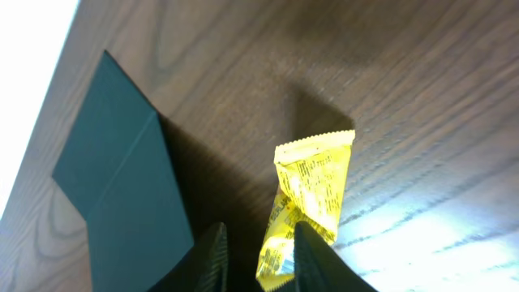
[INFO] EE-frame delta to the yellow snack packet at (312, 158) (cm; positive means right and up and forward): 3.1, 0.3, 6.0
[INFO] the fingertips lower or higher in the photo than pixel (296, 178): lower
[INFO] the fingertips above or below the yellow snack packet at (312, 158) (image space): below
